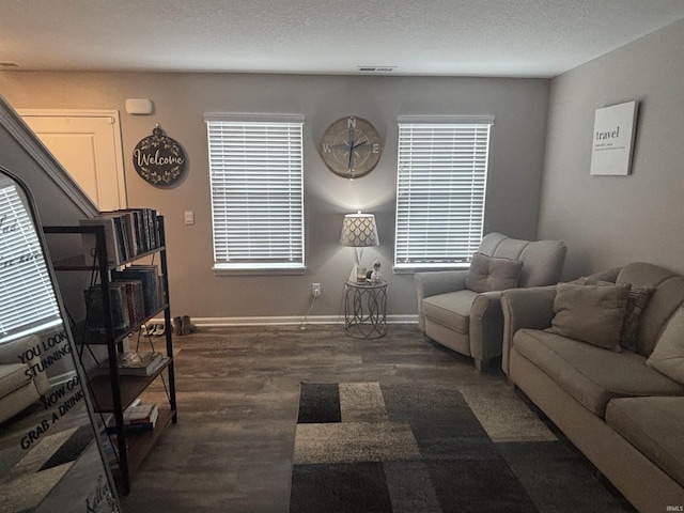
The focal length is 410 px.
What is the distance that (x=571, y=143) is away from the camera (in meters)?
3.65

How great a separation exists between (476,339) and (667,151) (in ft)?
5.86

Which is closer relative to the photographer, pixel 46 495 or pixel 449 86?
pixel 46 495

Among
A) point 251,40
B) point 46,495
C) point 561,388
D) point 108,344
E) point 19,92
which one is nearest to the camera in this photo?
point 46,495

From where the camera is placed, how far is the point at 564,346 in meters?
2.43

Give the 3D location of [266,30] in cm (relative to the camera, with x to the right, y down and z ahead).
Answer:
(-50, -149, 267)

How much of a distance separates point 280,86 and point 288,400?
9.29 feet

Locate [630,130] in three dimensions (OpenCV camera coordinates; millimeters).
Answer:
(2060, -898, 2896)

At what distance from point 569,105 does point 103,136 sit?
4.33m

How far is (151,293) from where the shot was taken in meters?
2.28

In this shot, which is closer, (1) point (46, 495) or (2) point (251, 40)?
(1) point (46, 495)

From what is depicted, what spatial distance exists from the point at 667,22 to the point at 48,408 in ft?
12.9

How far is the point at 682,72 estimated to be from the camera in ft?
8.23

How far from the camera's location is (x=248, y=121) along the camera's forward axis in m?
3.88

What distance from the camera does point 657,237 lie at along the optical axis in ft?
8.96

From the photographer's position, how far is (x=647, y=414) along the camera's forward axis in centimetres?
178

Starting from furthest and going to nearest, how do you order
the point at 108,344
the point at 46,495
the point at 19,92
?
the point at 19,92
the point at 108,344
the point at 46,495

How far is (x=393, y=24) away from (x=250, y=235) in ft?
7.76

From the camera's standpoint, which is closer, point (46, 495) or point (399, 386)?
point (46, 495)

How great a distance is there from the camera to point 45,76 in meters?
3.71

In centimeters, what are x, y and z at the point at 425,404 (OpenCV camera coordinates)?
(56, 99, 272)

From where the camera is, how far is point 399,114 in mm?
3963

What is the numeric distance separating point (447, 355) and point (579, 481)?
152cm
